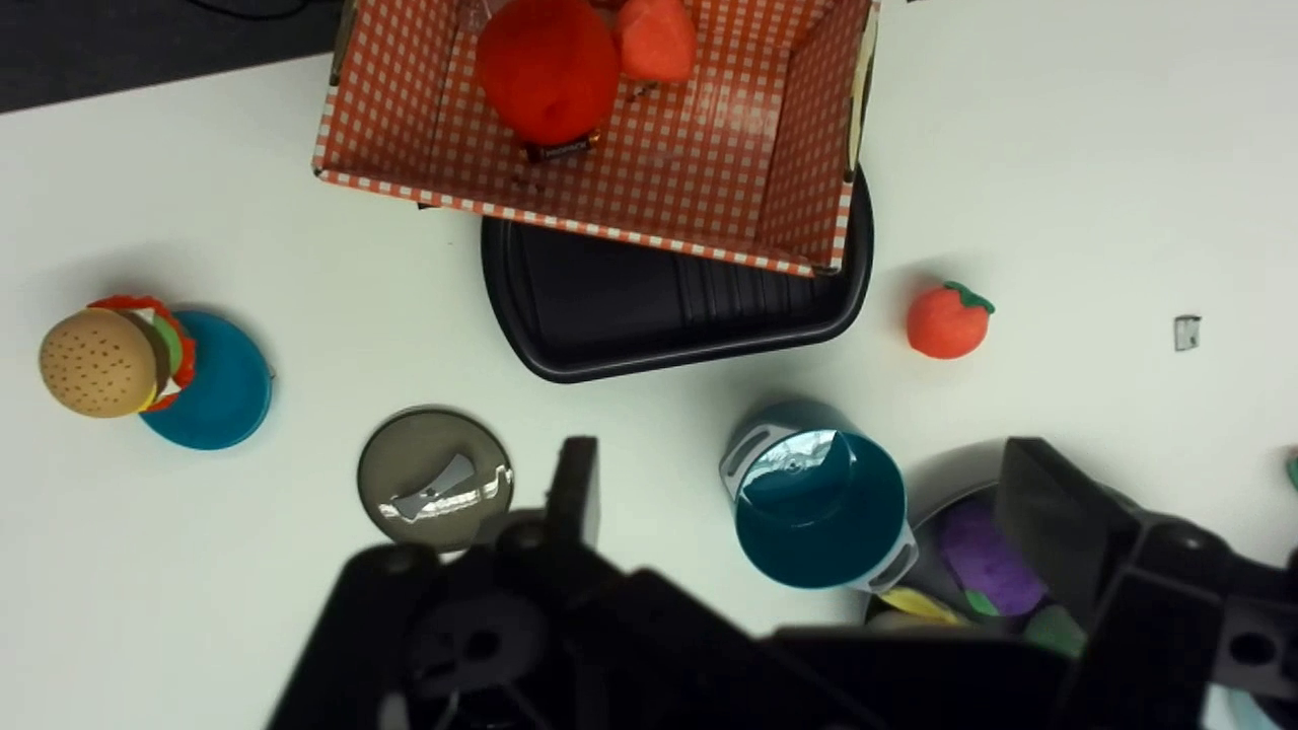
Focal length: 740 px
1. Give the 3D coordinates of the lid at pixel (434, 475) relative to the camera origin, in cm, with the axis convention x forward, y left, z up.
(54.8, 16.0, -8.0)
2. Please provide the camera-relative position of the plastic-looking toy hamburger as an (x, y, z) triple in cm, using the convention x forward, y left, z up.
(44.6, 31.9, 1.1)
